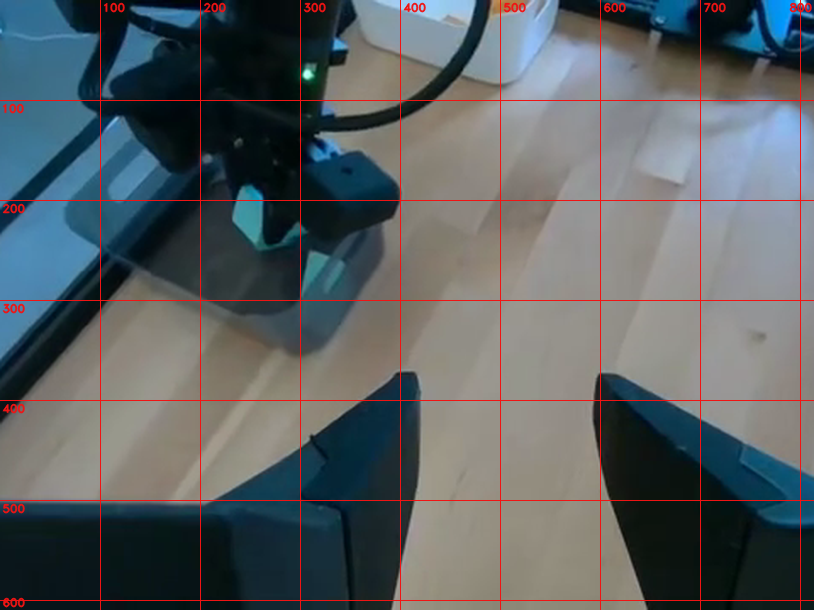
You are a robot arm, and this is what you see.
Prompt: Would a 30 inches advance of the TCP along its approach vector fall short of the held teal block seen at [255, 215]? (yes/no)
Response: no

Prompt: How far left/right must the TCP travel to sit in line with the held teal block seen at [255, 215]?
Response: Approximately 6 inches to the left.

